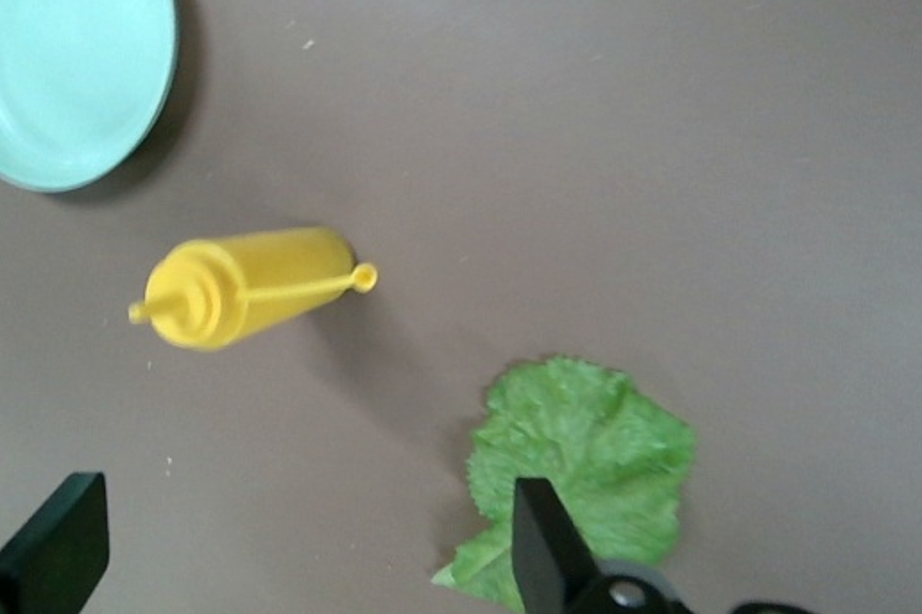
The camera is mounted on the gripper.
Input: If a horizontal line swept down the image from its top edge, which would it touch first, the crinkled green lettuce leaf at (570,421) or the yellow squeeze bottle at (217,290)?
[A] the yellow squeeze bottle [B] the crinkled green lettuce leaf
Output: A
Input: In the picture, if the crinkled green lettuce leaf at (570,421) slid a little to the left, would the sideways gap between the crinkled green lettuce leaf at (570,421) and the yellow squeeze bottle at (217,290) widen?
[A] no [B] yes
Output: A
Input: If the crinkled green lettuce leaf at (570,421) drifted to the left in the image and the yellow squeeze bottle at (217,290) didn't move, would the two get closer horizontally?
[A] yes [B] no
Output: A
Input: If this photo were rotated a quarter turn clockwise, which part would the mint-green plate at (58,13) end up in, bottom or top?
[A] top [B] bottom
Output: A
